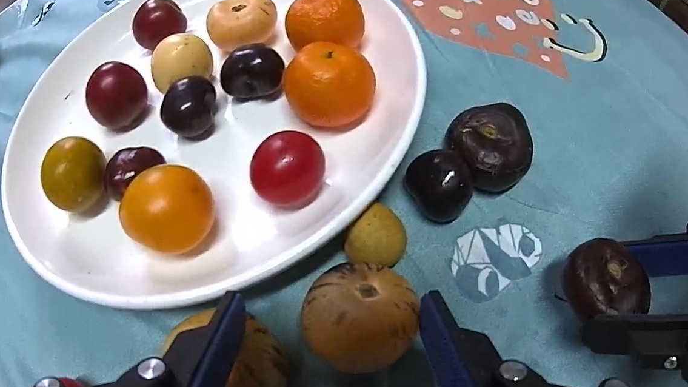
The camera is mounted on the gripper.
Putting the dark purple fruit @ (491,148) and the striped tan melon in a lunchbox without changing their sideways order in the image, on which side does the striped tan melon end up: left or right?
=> left
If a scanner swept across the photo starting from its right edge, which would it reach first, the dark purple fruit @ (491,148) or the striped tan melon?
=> the dark purple fruit
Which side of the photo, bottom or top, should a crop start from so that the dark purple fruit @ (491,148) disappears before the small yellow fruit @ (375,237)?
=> top
